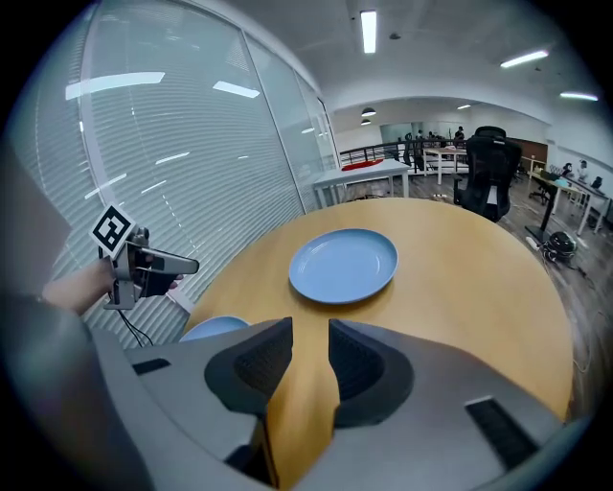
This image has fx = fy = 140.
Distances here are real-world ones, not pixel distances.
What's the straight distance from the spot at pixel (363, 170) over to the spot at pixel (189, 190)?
1551 millimeters
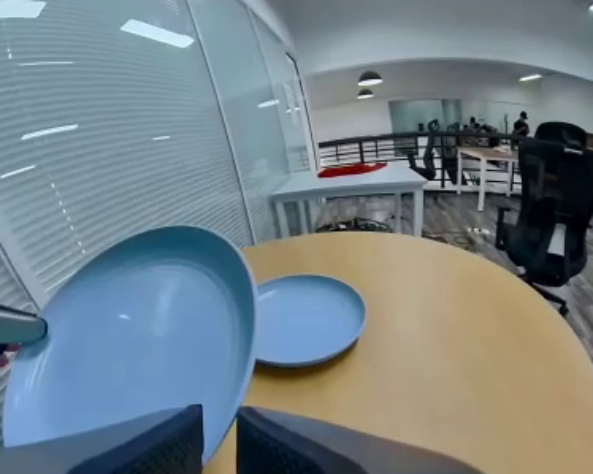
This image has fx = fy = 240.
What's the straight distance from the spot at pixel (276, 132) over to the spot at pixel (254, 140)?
541 millimeters
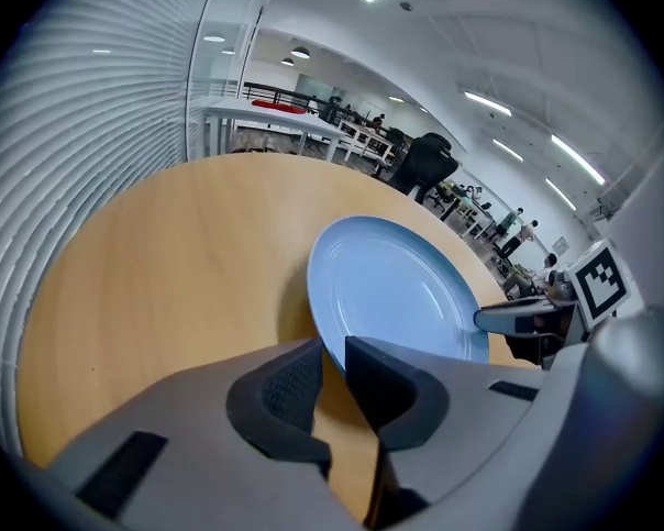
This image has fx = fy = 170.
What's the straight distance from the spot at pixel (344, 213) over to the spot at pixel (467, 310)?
273 millimeters
